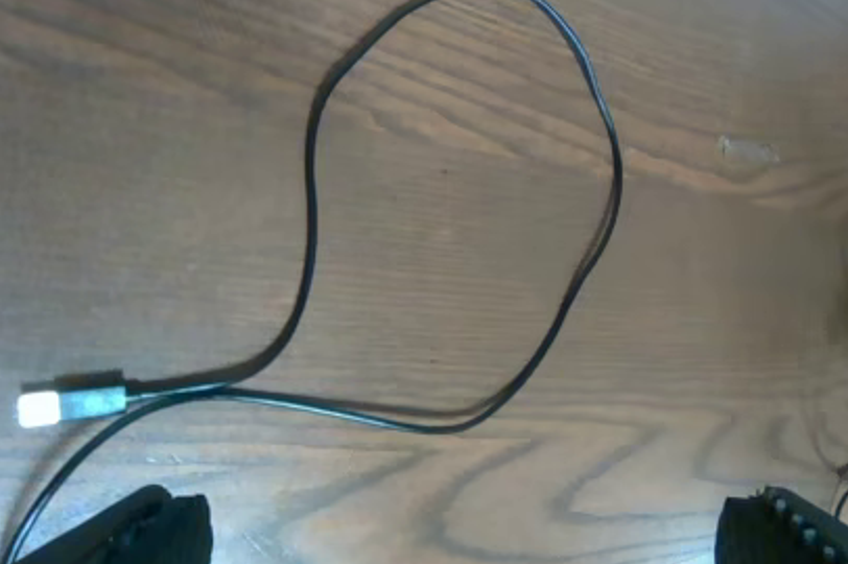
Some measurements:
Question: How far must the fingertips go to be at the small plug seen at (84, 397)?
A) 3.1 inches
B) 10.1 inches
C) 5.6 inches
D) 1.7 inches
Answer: B

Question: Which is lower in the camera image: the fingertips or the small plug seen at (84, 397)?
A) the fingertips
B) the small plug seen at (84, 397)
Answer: A

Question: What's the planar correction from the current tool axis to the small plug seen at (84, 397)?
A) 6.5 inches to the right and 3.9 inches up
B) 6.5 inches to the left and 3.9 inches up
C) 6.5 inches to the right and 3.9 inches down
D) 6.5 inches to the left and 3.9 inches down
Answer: D

